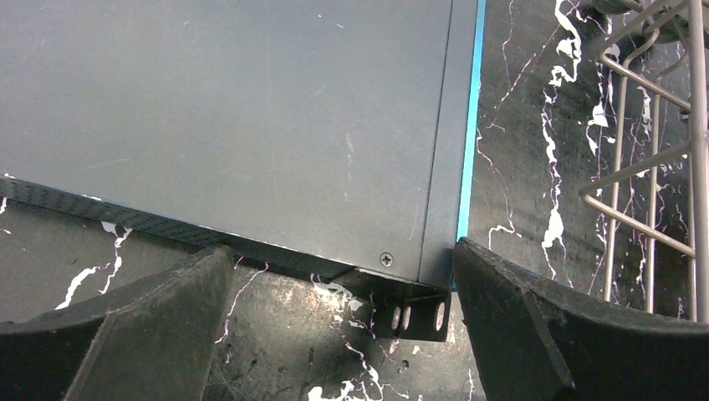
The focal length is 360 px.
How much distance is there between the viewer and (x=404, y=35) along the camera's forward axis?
176mm

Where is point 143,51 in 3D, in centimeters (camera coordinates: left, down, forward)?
(7.9, -5.9, 13.7)

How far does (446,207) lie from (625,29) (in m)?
0.228

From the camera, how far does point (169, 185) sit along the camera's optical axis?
0.128m

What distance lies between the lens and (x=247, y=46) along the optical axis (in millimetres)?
150

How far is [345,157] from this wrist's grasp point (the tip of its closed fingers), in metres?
0.037

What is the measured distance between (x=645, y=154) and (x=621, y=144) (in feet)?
0.083

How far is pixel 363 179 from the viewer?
15.0 cm

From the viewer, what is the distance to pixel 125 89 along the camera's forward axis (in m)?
0.132

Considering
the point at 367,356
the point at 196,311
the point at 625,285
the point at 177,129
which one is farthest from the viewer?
the point at 625,285

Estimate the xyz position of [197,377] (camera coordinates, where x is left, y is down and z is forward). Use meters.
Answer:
(0.047, 0.054, 0.112)

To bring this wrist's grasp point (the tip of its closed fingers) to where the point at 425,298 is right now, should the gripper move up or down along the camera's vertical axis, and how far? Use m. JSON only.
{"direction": "down", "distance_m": 0.024}

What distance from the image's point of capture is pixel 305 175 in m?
0.143

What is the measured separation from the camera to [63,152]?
0.121m

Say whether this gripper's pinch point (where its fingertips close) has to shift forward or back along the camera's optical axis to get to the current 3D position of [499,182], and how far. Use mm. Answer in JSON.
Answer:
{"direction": "forward", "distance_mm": 73}

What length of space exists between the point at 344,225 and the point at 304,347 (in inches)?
2.48

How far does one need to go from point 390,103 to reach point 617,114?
0.716 feet

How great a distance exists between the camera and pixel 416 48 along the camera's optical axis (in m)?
0.176

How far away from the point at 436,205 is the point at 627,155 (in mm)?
201

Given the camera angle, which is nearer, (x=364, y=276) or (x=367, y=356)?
(x=364, y=276)

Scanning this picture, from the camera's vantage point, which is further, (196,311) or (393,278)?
(393,278)

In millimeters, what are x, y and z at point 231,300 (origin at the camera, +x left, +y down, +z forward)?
(52, 43, 161)

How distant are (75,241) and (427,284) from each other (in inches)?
5.84

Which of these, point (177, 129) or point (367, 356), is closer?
point (177, 129)

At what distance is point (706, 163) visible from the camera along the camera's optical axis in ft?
0.438

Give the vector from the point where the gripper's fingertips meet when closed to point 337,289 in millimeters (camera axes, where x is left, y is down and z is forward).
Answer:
(3, 24, 26)

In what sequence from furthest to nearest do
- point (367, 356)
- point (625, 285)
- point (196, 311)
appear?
point (625, 285), point (367, 356), point (196, 311)
